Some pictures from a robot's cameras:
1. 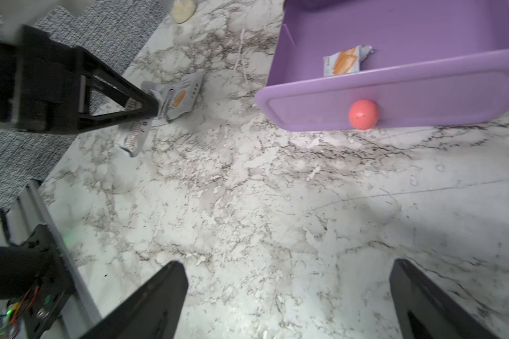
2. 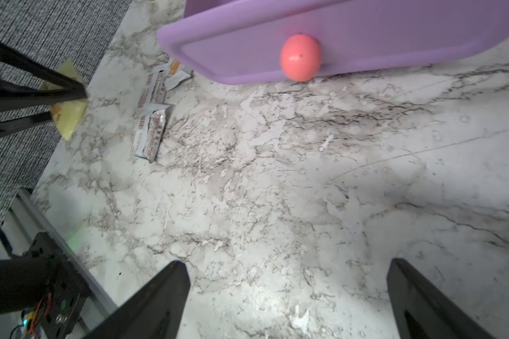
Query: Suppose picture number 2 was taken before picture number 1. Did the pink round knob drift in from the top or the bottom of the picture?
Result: the top
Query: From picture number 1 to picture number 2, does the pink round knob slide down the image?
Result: no
